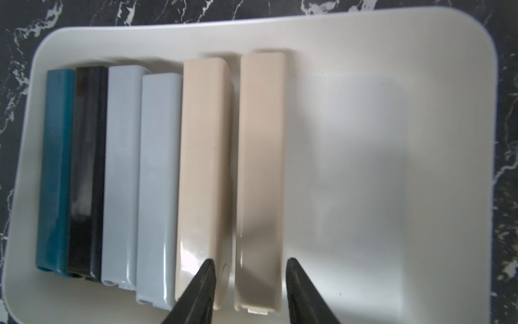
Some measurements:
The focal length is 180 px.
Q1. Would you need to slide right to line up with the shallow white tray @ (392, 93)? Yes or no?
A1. yes

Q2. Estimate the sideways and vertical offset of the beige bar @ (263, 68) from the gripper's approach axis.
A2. 5 mm right and 87 mm up

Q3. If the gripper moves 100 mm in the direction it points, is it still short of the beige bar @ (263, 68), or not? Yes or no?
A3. no

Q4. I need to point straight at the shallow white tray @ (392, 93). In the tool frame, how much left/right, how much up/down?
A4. 95 mm right and 72 mm up

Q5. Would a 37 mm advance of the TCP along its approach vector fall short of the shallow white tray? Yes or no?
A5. yes

